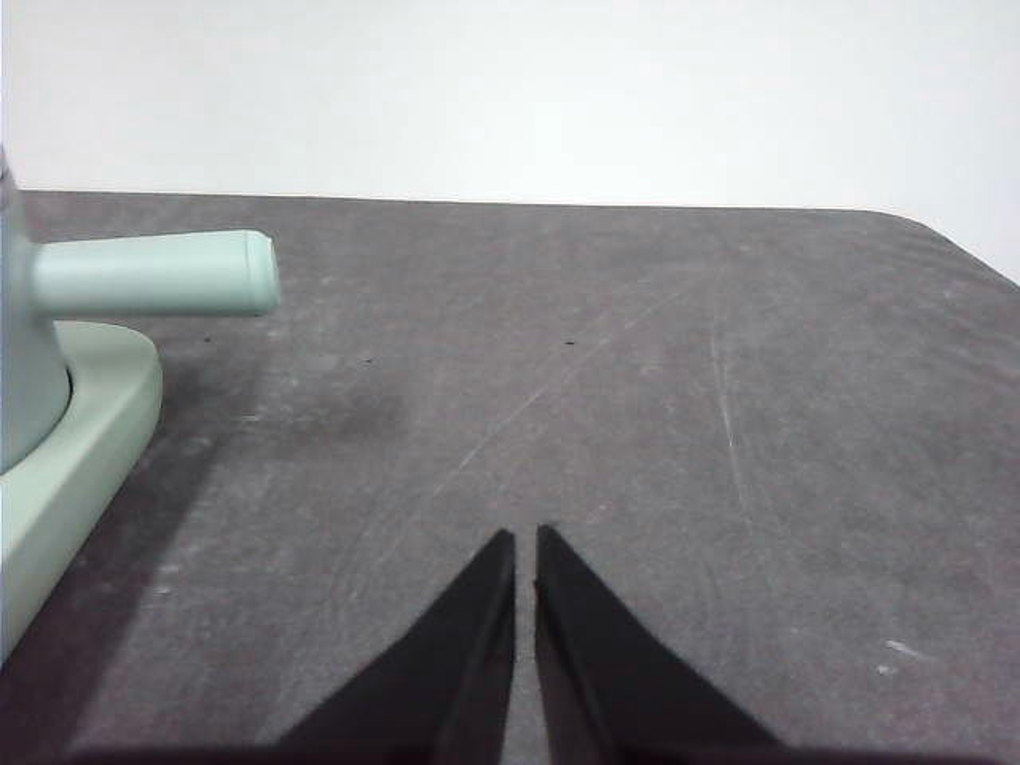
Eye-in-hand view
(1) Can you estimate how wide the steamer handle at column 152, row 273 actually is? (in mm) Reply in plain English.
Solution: In reality, the steamer handle at column 152, row 273 is 28 mm wide.
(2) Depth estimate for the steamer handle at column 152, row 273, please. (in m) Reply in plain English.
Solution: The steamer handle at column 152, row 273 is at a depth of 0.253 m.
